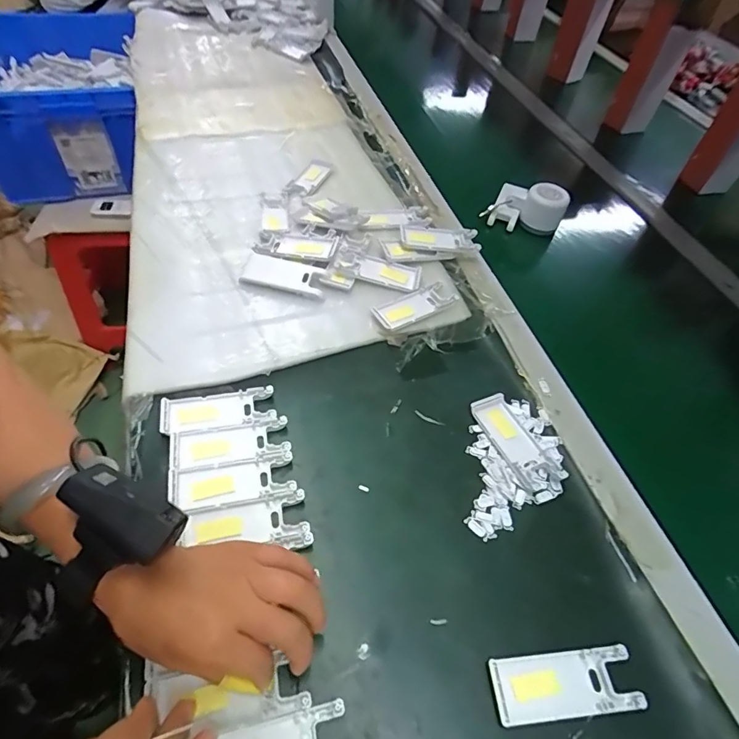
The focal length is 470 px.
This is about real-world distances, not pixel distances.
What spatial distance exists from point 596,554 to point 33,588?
58.6 cm

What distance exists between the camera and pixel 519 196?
0.681 metres

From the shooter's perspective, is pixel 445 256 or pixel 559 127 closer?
pixel 445 256

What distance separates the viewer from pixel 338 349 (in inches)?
20.07

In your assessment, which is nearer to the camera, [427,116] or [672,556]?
[672,556]

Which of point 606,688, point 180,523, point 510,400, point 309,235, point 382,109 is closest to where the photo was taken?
point 180,523

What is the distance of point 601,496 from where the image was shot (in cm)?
43.5

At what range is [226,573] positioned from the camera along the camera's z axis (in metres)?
0.298

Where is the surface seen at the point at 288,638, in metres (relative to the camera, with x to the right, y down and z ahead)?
(-0.049, 0.165, 0.287)

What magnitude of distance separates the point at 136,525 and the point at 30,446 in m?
0.099

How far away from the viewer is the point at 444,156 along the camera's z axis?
1.426 m

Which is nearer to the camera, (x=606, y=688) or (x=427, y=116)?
(x=606, y=688)

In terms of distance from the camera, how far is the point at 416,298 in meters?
0.565

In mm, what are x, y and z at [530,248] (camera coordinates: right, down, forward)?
(238, -178, 689)

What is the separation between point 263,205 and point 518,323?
1.276 feet

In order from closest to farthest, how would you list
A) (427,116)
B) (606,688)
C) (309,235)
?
(606,688) < (309,235) < (427,116)

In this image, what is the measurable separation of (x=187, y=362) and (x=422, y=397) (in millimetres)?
247

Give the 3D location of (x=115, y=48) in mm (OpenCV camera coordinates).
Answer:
(-649, -819, 1193)

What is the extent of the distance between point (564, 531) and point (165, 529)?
32.4 cm

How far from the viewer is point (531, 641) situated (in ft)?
1.168

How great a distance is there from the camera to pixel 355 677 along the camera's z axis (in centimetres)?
33.8

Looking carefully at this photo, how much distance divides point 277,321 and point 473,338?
0.225 m

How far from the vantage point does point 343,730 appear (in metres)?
0.317
